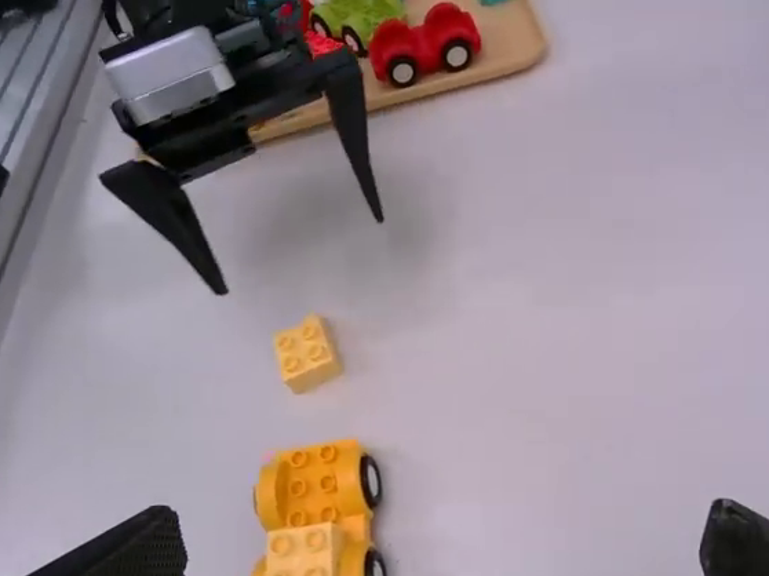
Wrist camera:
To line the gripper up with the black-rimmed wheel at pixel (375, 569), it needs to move 3.0 cm to the left.
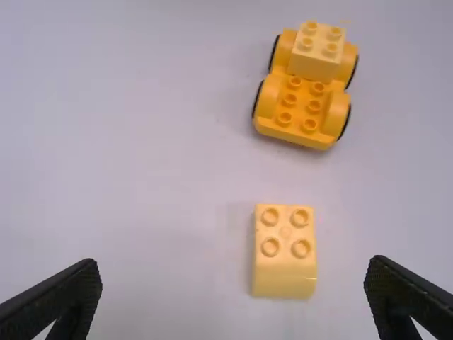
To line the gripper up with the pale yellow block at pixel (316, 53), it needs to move 5.4 cm to the right.
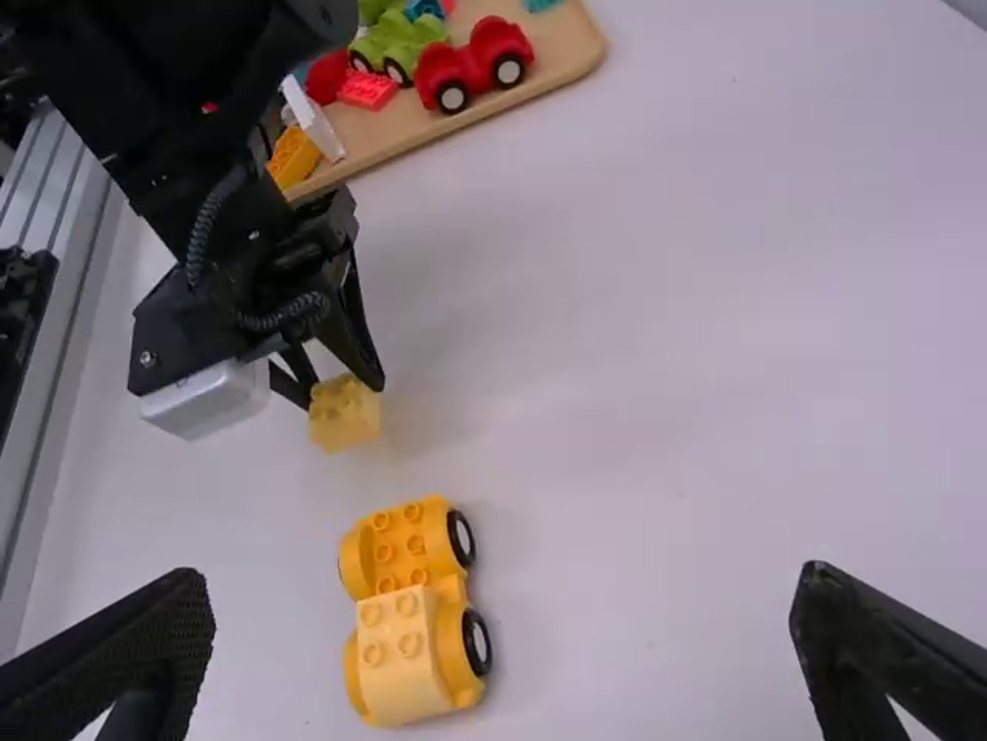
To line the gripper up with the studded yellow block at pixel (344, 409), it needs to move 8.0 cm to the left.
